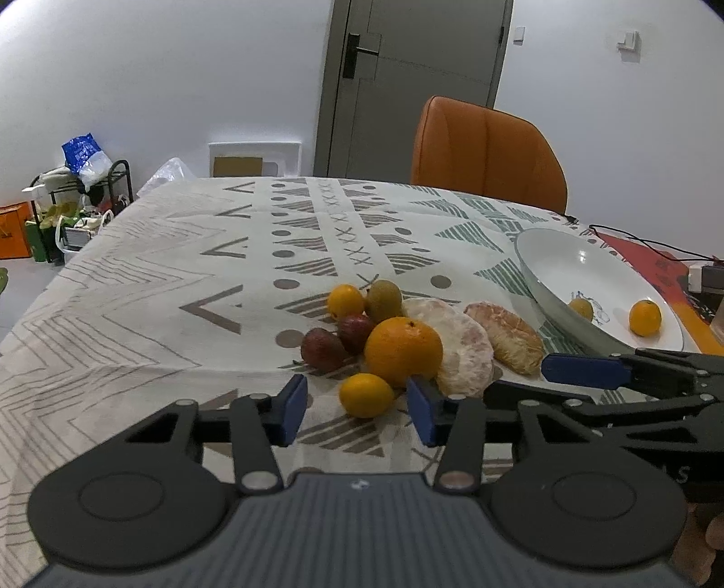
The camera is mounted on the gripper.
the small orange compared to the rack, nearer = the small orange
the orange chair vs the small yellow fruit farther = the orange chair
